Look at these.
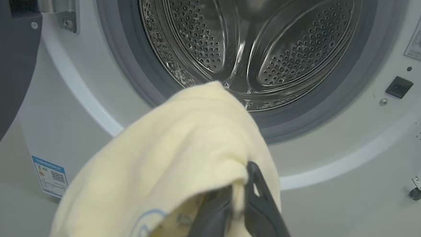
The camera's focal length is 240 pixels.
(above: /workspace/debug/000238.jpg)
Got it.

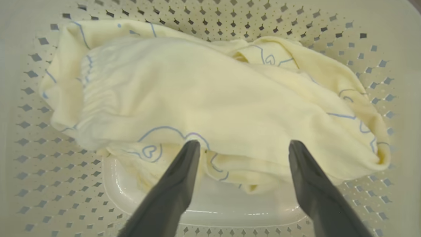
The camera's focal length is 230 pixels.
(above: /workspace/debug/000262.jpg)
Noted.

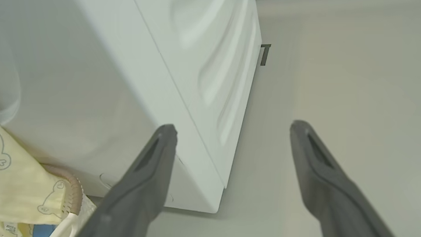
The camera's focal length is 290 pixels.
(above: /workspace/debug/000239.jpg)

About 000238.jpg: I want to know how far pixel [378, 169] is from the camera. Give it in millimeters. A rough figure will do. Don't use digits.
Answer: two hundred ninety-six millimetres
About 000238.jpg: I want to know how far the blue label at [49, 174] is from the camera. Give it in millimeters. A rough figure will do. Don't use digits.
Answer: four hundred fifty-six millimetres
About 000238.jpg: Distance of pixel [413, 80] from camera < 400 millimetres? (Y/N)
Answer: Y
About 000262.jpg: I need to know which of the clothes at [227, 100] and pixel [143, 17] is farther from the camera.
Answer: pixel [143, 17]
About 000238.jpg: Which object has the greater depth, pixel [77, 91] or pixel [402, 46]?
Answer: pixel [77, 91]
